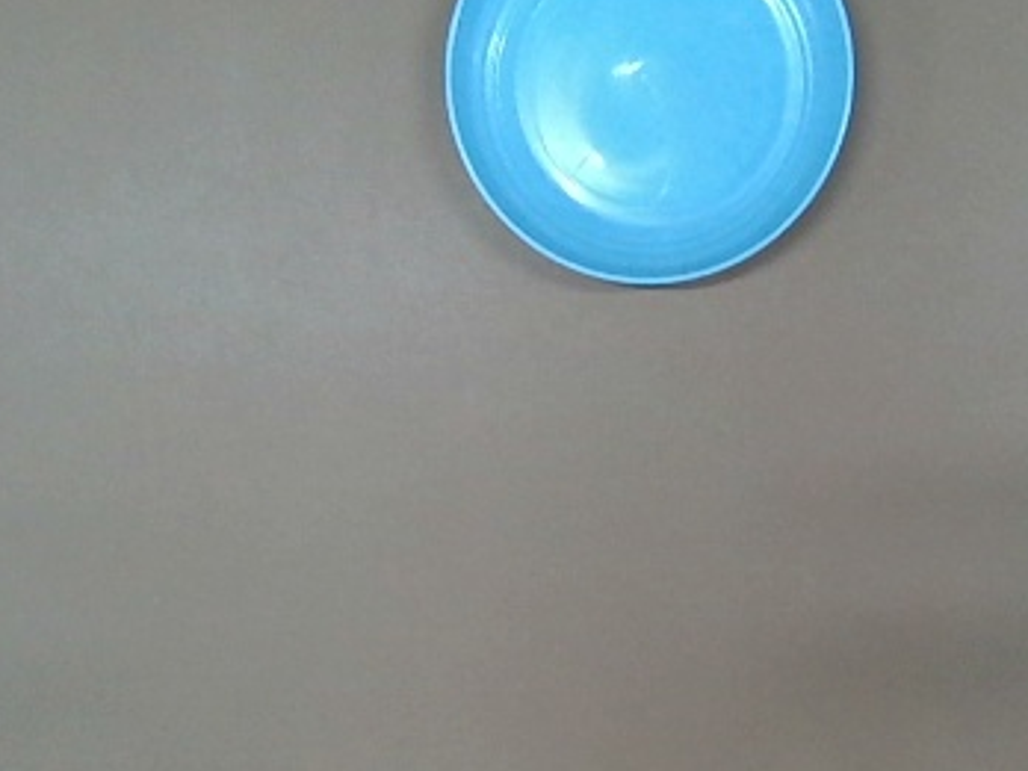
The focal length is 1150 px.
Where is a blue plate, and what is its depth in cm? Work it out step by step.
Pixel: (654, 39)
Edge pixels: (447, 72), (852, 72)
Size in the image = 852 - 447 = 405 px
Real size ≈ 19.8 cm
Distance from the camera = focal length * real size / size in the image = 1150 * 19.8 / 405 = 56.2 cm
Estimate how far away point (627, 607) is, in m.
0.621
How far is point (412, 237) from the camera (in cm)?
59.4
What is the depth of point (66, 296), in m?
0.601
